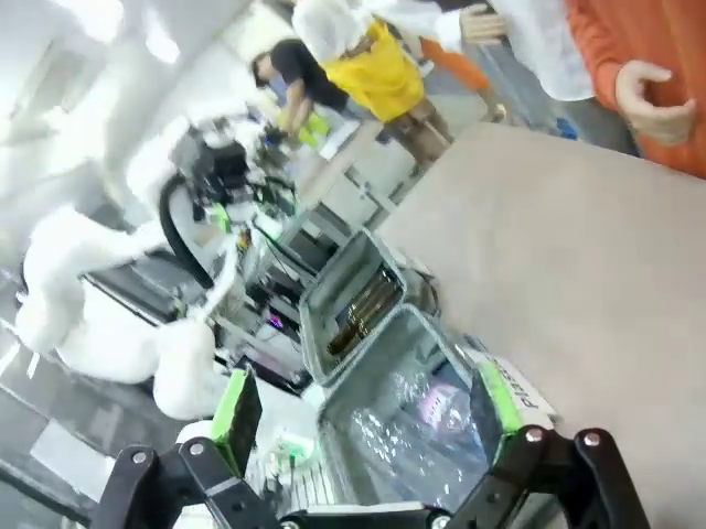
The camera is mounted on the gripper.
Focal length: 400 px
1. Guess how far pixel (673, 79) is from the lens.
Approx. 0.304 m
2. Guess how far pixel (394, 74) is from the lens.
Approx. 2.105 m
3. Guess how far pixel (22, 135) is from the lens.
Approx. 2.024 m
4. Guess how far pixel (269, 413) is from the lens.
Approx. 0.854 m
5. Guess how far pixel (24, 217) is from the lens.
Approx. 2.879 m
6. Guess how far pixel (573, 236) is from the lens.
Approx. 0.478 m
